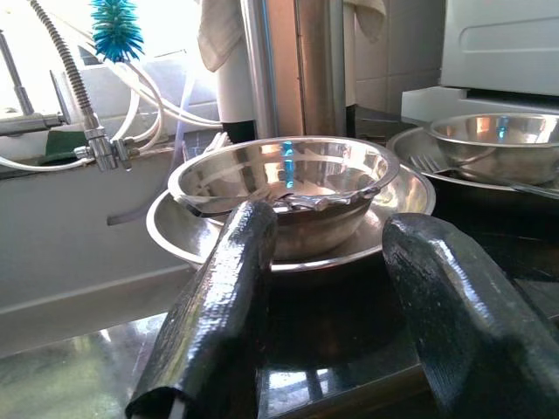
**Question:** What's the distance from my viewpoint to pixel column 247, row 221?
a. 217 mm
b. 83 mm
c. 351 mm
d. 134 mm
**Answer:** b

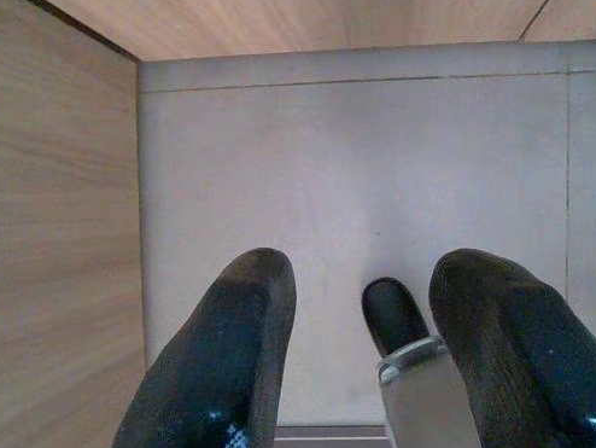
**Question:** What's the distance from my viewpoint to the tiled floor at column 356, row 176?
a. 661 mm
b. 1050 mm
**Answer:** a

